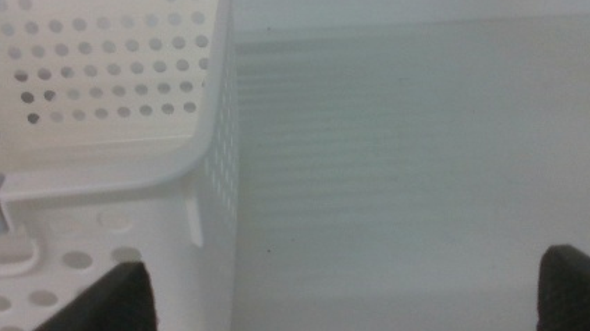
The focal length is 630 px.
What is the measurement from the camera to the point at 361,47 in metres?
0.597

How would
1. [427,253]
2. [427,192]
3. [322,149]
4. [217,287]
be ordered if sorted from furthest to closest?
[322,149], [427,192], [427,253], [217,287]

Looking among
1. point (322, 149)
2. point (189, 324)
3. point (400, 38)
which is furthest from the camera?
point (400, 38)

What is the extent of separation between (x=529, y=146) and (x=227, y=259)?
235 millimetres

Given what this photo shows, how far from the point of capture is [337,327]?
31.4cm

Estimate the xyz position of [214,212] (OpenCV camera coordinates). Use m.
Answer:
(-0.033, 0.019, 0.265)

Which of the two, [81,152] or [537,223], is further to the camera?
[81,152]

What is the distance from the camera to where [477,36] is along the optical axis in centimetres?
59.5

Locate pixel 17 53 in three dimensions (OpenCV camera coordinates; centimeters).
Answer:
(-18.5, -7.5, 43.4)

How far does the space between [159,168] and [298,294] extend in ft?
0.533

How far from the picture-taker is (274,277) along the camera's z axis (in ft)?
1.143

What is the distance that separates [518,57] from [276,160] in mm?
255

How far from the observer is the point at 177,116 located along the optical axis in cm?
45.4

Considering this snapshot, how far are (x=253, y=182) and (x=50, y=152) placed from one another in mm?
152

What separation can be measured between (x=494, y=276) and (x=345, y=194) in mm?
111

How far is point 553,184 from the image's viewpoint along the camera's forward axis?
15.50 inches

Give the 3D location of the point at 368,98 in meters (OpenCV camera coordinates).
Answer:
(0.060, -0.055, 0.512)

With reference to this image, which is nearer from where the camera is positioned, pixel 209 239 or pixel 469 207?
pixel 209 239

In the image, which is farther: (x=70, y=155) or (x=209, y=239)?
(x=70, y=155)

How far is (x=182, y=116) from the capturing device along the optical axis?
45.6 centimetres

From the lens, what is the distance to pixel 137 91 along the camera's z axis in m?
0.446

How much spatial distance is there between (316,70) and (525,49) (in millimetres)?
193

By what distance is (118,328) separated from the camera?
10.3cm
